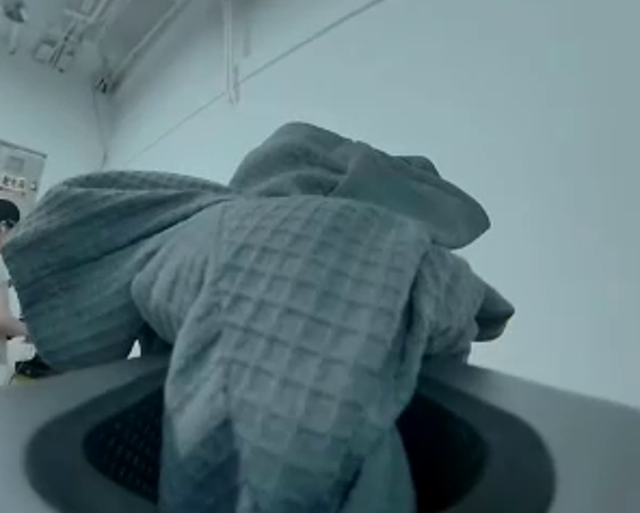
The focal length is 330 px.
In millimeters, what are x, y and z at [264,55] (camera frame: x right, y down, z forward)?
(-230, -863, 1222)

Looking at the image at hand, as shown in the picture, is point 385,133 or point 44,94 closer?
point 385,133

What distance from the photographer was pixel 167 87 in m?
1.74

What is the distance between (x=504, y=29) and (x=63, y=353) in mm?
1032

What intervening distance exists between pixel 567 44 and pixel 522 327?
2.189 feet

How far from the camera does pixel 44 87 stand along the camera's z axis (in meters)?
1.85

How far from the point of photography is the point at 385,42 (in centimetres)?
88.7

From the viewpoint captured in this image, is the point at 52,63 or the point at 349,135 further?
the point at 52,63

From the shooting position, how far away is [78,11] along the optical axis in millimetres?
1490

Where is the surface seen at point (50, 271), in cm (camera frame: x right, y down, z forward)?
(-9.4, 1.0, 9.6)

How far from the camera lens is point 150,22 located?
1.85m

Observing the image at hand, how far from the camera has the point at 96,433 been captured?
0.07 m

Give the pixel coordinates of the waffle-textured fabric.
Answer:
[280, 360]

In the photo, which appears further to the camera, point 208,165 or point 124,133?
point 124,133

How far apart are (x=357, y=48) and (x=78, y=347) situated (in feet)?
3.71

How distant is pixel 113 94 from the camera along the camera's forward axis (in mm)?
2312

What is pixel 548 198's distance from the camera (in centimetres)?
63.9

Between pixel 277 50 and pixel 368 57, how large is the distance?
1.565 ft
